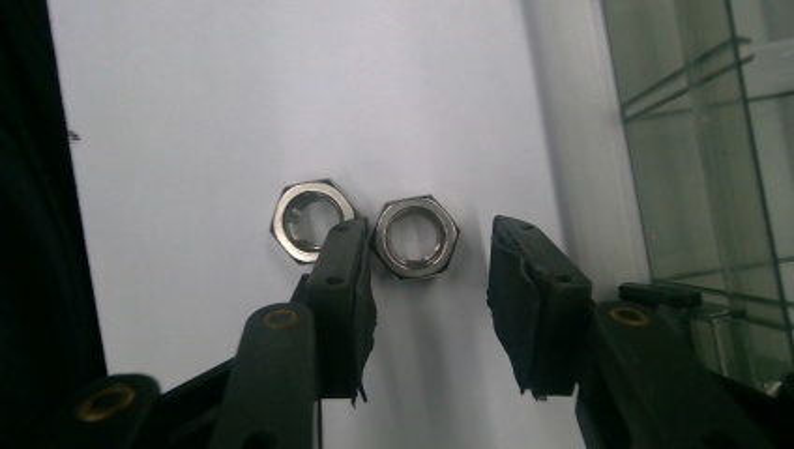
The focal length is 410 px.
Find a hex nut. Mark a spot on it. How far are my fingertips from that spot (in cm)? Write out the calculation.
Where the fingertips would meet: at (428, 248), depth ~ 11.2 cm
Hex nut: at (409, 268), depth ~ 9.2 cm
Forward = object depth - fingertip depth = 9.2 - 11.2 = -2.0 cm
Right of the fingertips ~ -0.6 cm
Down from the fingertips ~ 0.3 cm
Distance = sqrt(forward**2 + right**2 + down**2) = sqrt((-2.0)**2 + (-0.6)**2 + 0.3**2) = 2.1 cm
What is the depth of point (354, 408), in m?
0.11
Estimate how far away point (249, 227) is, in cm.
11.4
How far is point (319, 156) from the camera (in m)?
0.11
